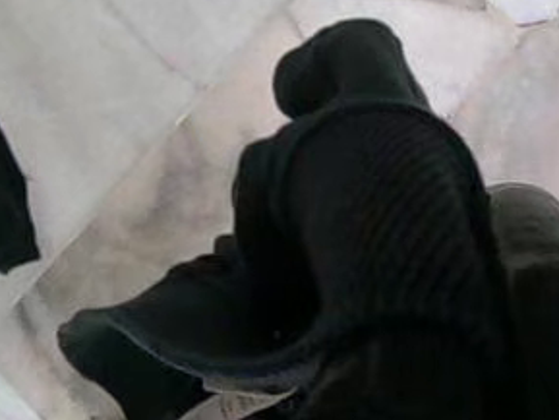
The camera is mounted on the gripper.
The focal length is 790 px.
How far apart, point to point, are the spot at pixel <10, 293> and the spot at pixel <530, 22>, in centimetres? About 48.6 cm.
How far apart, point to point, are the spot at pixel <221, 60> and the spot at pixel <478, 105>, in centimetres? About 21.9 cm.
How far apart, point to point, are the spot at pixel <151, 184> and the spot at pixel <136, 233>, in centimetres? About 4.2 cm.
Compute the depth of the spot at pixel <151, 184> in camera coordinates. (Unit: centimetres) About 65.1 cm.
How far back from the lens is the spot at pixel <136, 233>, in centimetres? About 64.5 cm.
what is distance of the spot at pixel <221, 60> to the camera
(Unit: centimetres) About 66.3 cm.
